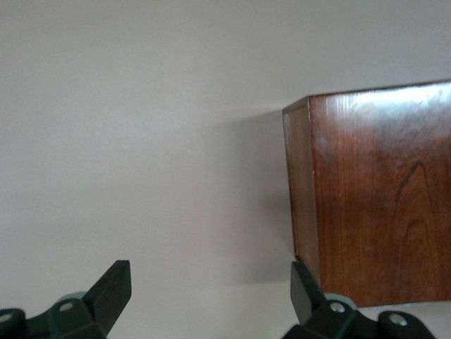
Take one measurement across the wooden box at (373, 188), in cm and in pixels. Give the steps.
Actual size ~ 33.5 cm
Endpoints: (366, 91), (383, 305)
Apparent size = sqrt((383 - 366)**2 + (305 - 91)**2) = 215 px
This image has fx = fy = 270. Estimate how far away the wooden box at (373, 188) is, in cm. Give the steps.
Depth = focal length * actual size / apparent size = 270 * 33.5 / 215 = 42.1 cm
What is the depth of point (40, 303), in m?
0.680
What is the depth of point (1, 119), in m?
0.623
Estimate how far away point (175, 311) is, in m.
0.675
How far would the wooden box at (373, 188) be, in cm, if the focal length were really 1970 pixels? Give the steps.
Depth = focal length * actual size / apparent size = 1970 * 33.5 / 215 = 307.0 cm
